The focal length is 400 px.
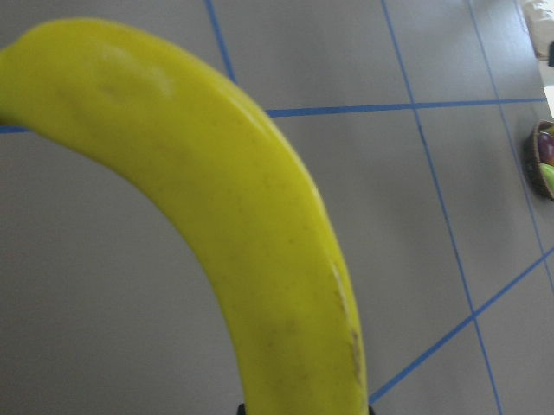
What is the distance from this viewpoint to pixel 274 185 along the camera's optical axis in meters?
0.11

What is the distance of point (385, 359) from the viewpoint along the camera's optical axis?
569 mm

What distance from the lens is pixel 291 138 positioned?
532 millimetres

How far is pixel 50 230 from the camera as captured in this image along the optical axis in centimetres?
34.1

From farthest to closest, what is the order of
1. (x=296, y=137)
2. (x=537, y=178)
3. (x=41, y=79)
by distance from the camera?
(x=537, y=178) → (x=296, y=137) → (x=41, y=79)

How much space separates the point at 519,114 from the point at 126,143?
1.20m

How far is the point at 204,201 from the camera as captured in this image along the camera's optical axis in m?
0.11

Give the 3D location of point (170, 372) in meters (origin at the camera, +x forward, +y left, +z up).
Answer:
(0.383, 0.101, -0.156)

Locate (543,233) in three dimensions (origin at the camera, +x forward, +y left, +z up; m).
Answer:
(1.014, -0.674, -0.061)

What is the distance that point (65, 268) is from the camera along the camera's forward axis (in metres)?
0.34

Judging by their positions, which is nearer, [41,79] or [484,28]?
[41,79]

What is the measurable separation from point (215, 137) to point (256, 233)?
28 mm

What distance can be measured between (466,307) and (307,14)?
56.8 centimetres

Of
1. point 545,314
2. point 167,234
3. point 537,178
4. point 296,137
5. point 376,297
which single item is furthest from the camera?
point 537,178

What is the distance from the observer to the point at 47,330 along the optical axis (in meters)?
0.33

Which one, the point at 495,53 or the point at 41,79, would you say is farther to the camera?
the point at 495,53

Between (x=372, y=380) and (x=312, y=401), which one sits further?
(x=372, y=380)

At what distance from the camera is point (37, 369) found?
0.32 metres

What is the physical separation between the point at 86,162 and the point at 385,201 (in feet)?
1.44

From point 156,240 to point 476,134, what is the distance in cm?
76.2

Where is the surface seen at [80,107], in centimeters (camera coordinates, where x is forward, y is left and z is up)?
(10.7, 5.2, 2.7)

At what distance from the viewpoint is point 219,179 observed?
10.5 cm

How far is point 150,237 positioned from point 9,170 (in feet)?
0.42
